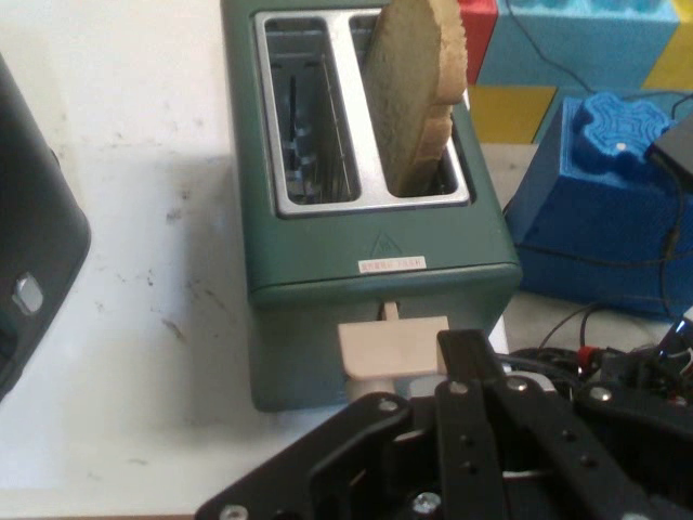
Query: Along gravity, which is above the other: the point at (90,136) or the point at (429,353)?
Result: The point at (429,353)
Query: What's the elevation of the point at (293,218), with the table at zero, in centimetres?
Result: 15.9 centimeters
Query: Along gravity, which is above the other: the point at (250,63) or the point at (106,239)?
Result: The point at (250,63)
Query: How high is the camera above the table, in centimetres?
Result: 40.5 centimeters
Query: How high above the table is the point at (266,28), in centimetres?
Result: 15.3 centimeters
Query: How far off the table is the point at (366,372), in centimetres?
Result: 14.5 centimeters
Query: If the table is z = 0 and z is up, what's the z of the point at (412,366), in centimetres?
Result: 14.6 centimeters
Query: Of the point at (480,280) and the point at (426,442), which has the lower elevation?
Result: The point at (480,280)
